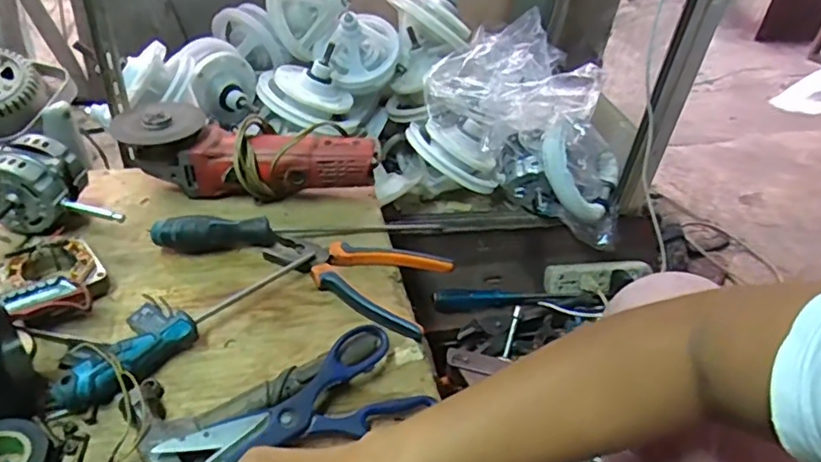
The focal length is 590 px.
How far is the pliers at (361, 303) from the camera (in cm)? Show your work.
Edges: (263, 256), (420, 325)
Real size across the view ≈ 17.5 cm
Apparent size = √((420 - 263)² + (325 - 256)²) = 171 px
Distance from the camera = focal length × real size / apparent size = 590 × 17.5 / 171 = 60.4 cm
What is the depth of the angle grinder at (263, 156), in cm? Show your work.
Edges: (109, 133), (372, 174)
Real size across the view ≈ 30.8 cm
Apparent size = √((372 - 109)² + (174 - 133)²) = 266 px
Distance from the camera = focal length × real size / apparent size = 590 × 30.8 / 266 = 68.3 cm
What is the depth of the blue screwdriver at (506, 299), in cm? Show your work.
Edges: (432, 296), (578, 297)
Real size across the view ≈ 22.4 cm
Apparent size = √((578 - 432)² + (297 - 296)²) = 146 px
Distance from the camera = focal length × real size / apparent size = 590 × 22.4 / 146 = 90.5 cm
